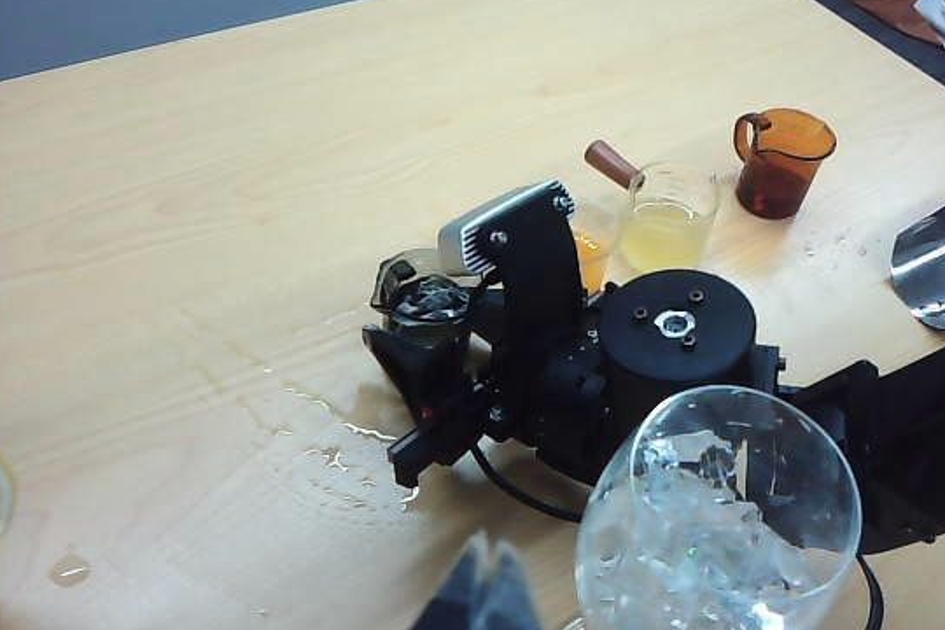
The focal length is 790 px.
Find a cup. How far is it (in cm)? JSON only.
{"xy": [783, 144], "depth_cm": 57.9}
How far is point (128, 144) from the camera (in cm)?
57.4
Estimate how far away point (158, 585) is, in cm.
37.5
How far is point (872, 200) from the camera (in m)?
0.619
